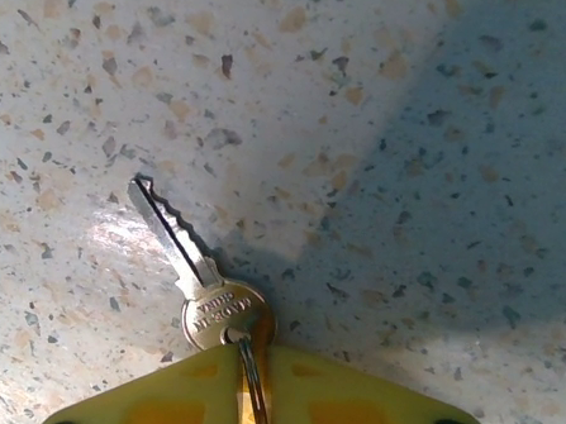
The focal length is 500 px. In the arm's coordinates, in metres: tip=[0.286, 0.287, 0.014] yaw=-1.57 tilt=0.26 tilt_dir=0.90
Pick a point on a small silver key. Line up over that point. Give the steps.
Small silver key: at (188, 263)
Where the gripper would land: (257, 359)
Offset right in the image ≈ -0.012 m
Offset up in the image ≈ 0.020 m
Image right, in the arm's axes = (cos(yaw), sin(yaw)) = (cos(-1.57), sin(-1.57)) = (0.001, -1.000)
Image up, in the arm's axes = (-sin(yaw), cos(yaw)) = (1.000, 0.001)
Move = offset right * image right + offset up * image up = -0.012 * (0.001, -1.000) + 0.020 * (1.000, 0.001) = (0.020, 0.012) m
New position = tip + move = (0.286, 0.287) + (0.020, 0.012) = (0.306, 0.299) m
Length of the move = sqrt(0.020^2 + 0.012^2) = 0.023 m
Lined up already (within 0.02 m)? 0.023 >= 0.02, so no
